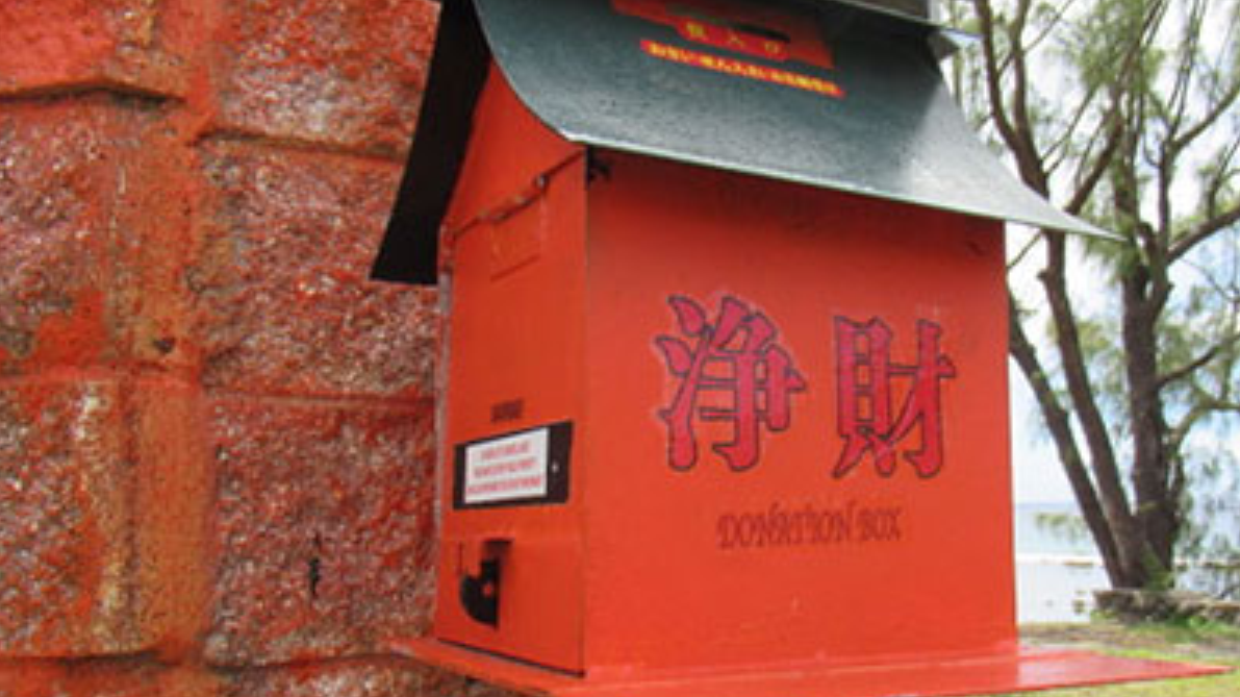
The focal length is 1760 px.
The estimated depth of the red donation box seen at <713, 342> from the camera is 86.1 cm.
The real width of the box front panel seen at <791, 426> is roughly 24.9 cm.
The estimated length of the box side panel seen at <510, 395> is 29.7 cm.
